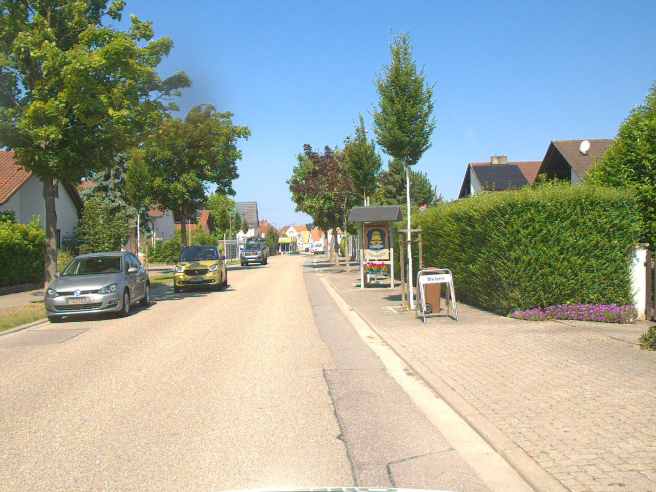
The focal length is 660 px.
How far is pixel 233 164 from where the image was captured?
1684 inches

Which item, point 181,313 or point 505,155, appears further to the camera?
point 505,155

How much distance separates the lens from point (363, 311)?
15235 millimetres

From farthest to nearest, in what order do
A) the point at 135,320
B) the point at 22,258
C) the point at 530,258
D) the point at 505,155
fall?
the point at 505,155, the point at 22,258, the point at 135,320, the point at 530,258

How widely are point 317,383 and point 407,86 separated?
9495 mm

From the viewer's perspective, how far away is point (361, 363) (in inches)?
340

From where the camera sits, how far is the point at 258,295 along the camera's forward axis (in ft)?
66.2

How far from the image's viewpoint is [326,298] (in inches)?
742

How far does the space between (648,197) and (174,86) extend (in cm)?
1217

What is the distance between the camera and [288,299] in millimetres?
18564

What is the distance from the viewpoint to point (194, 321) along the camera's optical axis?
13.4 m

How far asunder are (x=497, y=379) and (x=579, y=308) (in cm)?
604

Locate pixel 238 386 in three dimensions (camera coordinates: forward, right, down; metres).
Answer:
(7.17, -0.98, 1.45)

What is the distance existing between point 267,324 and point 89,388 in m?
6.03

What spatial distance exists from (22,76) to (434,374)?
13434mm

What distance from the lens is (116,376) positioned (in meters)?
7.82

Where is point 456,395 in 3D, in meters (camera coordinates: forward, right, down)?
(6.71, 1.30, 1.44)

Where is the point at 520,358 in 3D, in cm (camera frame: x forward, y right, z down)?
(865, 249, 139)

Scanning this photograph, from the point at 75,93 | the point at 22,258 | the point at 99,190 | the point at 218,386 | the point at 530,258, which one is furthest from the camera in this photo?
the point at 99,190

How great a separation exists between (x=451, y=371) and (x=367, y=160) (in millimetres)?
17646

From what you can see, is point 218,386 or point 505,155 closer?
point 218,386

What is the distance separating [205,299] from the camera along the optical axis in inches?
747

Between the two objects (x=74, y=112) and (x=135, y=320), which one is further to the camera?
(x=74, y=112)
